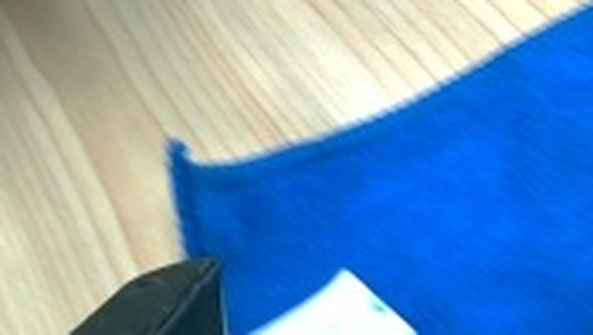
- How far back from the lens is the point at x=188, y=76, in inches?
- Roughly 7.7 in.
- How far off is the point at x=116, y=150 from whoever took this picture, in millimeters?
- Roughly 186 mm.
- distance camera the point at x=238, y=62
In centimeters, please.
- Roughly 19.5 cm.
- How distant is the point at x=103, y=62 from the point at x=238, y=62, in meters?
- Roughly 0.036 m.
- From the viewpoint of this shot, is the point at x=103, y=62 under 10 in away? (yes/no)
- Yes.
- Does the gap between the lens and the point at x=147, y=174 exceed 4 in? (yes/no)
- Yes.
